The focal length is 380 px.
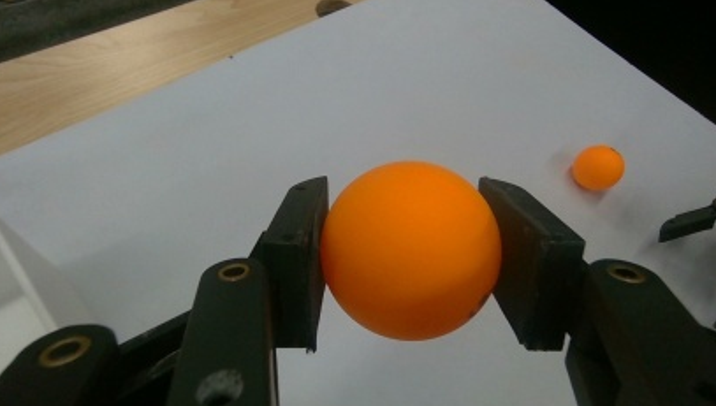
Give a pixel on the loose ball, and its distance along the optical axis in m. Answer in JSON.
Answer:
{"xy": [599, 167], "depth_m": 0.324}

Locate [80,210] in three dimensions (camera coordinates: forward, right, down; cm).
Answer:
(25.3, -18.3, 0.5)

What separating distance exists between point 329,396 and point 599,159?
0.289 m

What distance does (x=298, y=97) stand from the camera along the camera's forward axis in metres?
0.331

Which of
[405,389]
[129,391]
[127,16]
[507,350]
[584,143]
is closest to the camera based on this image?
[129,391]

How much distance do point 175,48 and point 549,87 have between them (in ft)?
1.253

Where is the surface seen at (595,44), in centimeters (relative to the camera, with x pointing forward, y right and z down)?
(46.2, 29.2, -19.5)

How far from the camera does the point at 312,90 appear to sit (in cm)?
33.8

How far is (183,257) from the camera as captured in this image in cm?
25.1

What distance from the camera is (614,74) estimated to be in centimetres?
44.1

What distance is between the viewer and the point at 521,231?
8.0 centimetres

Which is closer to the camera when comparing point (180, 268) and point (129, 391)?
point (129, 391)

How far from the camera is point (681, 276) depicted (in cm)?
32.5

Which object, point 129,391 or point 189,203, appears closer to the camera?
point 129,391

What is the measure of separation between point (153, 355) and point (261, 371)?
28 mm

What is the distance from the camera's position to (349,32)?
383 mm

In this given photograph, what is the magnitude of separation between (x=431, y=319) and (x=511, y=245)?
2.5 centimetres

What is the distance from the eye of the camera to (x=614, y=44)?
0.538 meters
